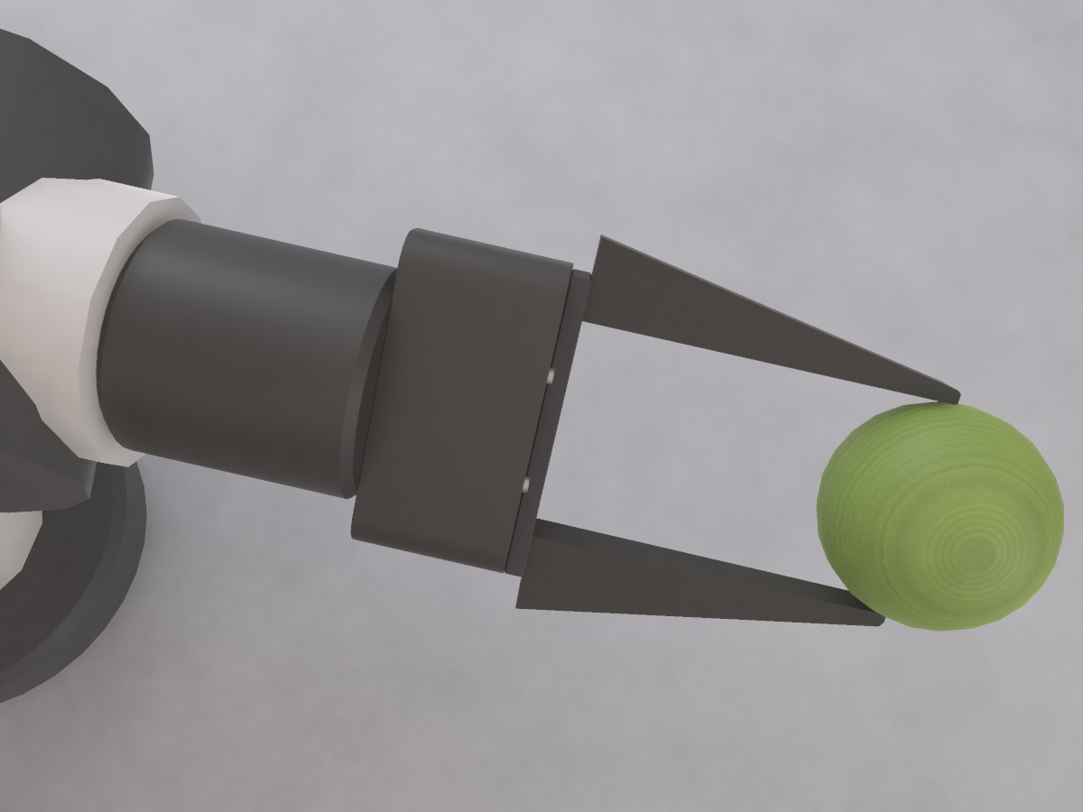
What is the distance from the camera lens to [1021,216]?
1.635 feet

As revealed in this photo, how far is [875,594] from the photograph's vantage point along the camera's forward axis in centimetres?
26.4

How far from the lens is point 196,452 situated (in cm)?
26.3

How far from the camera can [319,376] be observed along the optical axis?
0.811 feet

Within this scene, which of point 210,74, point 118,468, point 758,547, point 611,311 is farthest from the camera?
point 210,74

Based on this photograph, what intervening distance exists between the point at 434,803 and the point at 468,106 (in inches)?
13.26

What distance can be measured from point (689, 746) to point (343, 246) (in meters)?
0.280

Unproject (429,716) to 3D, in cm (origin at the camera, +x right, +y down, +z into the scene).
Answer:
(-4.7, 13.0, 38.5)

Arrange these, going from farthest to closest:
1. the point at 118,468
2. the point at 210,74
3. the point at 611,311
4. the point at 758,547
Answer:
1. the point at 210,74
2. the point at 758,547
3. the point at 118,468
4. the point at 611,311

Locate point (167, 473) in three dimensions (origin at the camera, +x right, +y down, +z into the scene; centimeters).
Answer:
(-16.5, 3.0, 40.6)

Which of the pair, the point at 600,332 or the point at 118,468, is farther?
the point at 600,332

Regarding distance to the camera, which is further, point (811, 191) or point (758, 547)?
point (811, 191)

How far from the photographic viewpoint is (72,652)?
36.5cm

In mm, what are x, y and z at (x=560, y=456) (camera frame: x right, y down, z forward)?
(9, 23, 427)

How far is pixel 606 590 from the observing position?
0.286 m

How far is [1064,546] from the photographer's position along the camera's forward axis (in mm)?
439

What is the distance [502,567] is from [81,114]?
185mm

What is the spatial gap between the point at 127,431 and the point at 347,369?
69 millimetres

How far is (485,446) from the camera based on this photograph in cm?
27.0

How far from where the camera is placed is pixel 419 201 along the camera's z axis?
46.2cm

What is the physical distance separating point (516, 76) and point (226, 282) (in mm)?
290

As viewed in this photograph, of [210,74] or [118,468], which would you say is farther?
[210,74]

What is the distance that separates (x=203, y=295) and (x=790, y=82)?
0.379m
